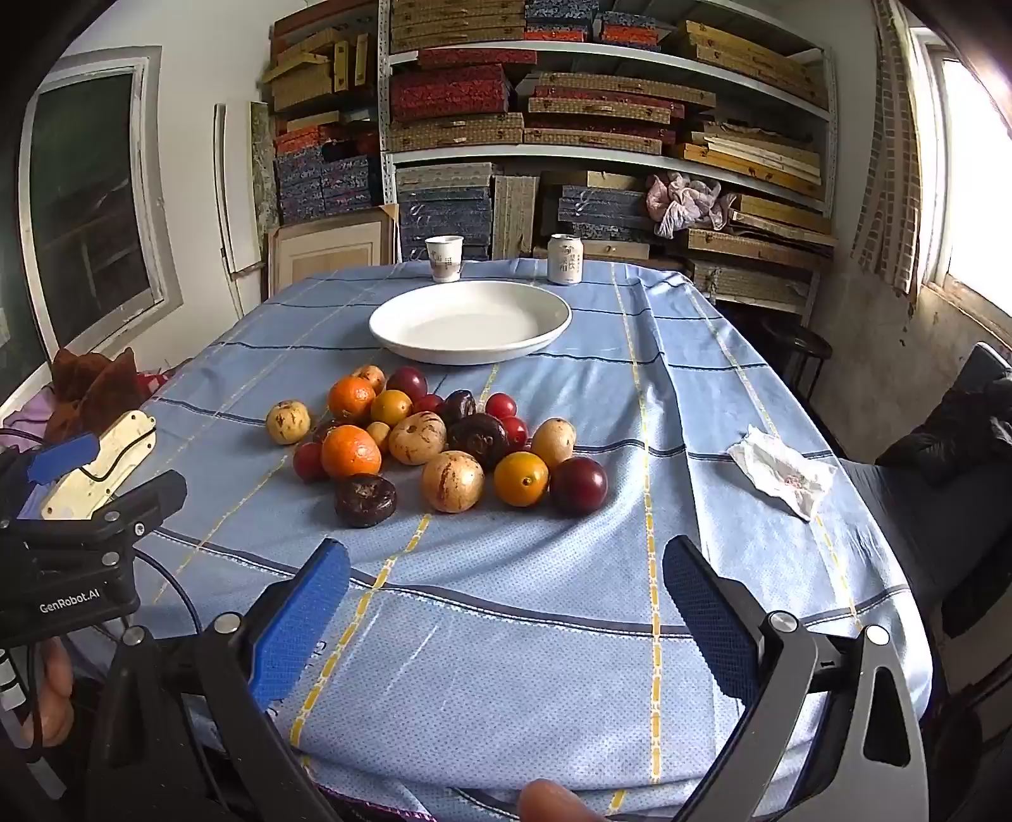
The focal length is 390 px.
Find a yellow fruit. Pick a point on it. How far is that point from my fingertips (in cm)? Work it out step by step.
Where the fingertips would meet: at (511, 538), depth ≈ 12.9 cm
Yellow fruit: at (522, 472), depth ≈ 25.2 cm
Forward = object depth − fingertip depth = 25.2 − 12.9 = 12.3 cm
Right of the fingertips ≈ 0.8 cm
Down from the fingertips ≈ -1.0 cm
Straight-line distance = √(forward² + right² + down²) = √(12.3² + 0.8² + (-1.0)²) = 12.4 cm
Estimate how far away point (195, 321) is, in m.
1.125
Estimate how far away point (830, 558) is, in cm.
20.5
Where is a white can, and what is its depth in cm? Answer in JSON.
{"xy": [563, 246], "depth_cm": 62.9}
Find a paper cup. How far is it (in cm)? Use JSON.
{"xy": [444, 249], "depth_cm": 65.6}
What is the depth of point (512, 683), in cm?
15.8
